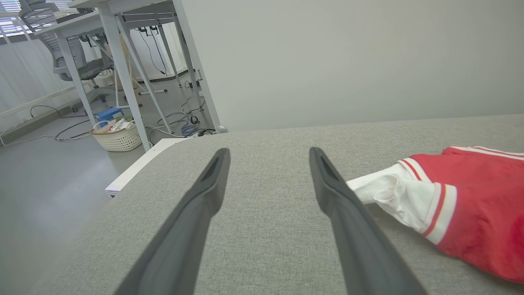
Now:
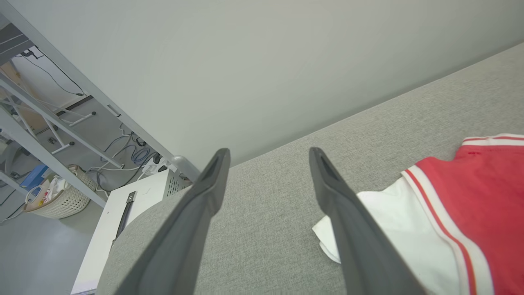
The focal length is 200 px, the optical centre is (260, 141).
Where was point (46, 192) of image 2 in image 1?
[112, 126]
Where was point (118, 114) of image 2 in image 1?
[201, 78]
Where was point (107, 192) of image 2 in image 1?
[152, 145]
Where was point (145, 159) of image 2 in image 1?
[191, 133]
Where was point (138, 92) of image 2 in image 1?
[220, 68]
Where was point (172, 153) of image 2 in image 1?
[220, 122]
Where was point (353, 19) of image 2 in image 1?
[384, 65]
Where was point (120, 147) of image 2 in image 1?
[176, 119]
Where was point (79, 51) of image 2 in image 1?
[199, 29]
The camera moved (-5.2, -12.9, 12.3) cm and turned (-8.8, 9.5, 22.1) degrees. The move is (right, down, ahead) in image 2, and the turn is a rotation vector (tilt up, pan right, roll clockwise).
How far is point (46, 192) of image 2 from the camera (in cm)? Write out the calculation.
Same point in image 1: (112, 126)
Lens distortion: too large to triangulate
Depth by eye ≈ 92.8 cm
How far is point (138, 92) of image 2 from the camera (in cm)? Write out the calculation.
Same point in image 1: (220, 68)
Lens distortion: small
With the camera's turn undone = (220, 68) rotated by (8.8, -9.5, -22.1) degrees = (146, 56)
Parallax in y = 56 - 92 = -36 px
Pixels from centre = 56 - 141 = -85 px
Depth = (focal length · move down - pixels from centre · move ahead) / parallax = (200 · (-12.9) - (-85) · 12.3) / (-36) = (-2580 - (-1045.5)) / (-36) = -1534.5 / (-36) = 42.6 cm
